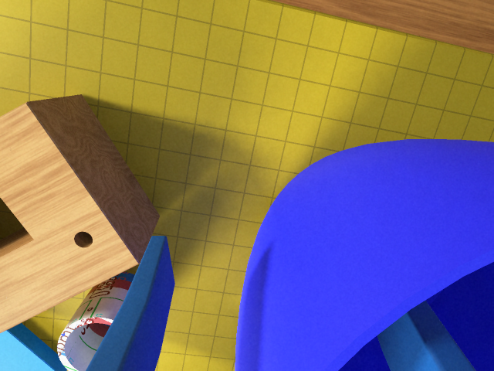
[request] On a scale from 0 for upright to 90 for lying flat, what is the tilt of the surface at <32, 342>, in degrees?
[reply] 0°
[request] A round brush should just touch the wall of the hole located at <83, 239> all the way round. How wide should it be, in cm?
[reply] 0.8 cm
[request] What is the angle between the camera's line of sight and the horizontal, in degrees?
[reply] 72°
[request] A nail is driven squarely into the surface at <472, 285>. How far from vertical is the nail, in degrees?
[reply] 74°
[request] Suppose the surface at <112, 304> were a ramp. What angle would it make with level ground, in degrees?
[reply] 89°
